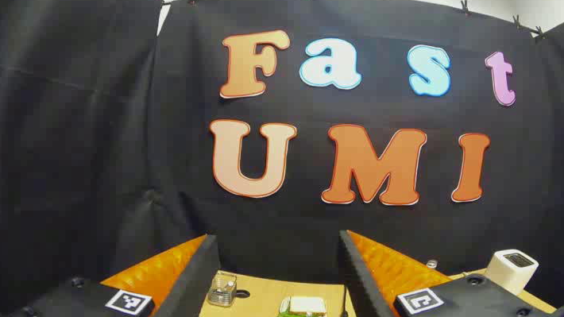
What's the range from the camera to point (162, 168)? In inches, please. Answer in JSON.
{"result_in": 36.2}

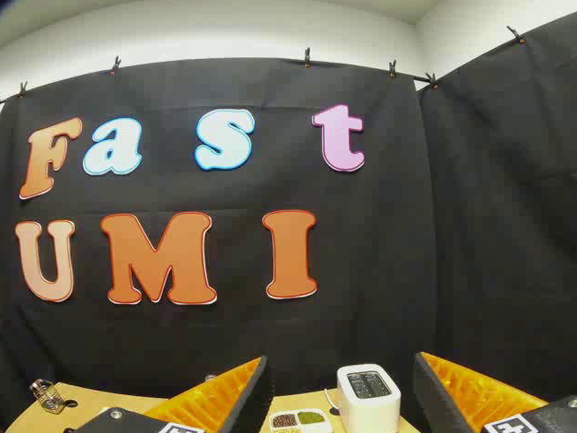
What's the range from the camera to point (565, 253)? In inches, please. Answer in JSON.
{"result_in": 20.6}

